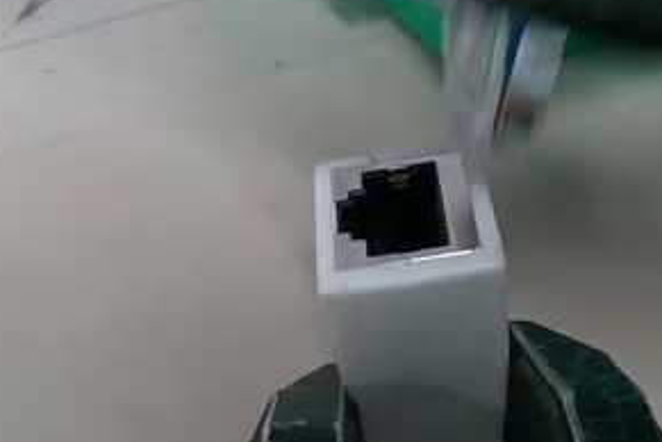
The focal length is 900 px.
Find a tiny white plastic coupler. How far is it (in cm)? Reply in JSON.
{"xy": [410, 292], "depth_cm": 8.3}
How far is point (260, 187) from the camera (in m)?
0.149
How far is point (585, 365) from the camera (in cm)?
8.1
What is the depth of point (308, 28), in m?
0.186
